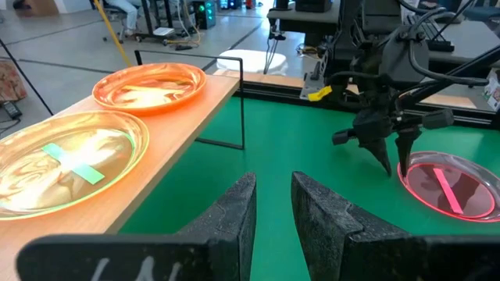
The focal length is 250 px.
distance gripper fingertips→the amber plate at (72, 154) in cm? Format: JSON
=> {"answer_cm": 25.1}
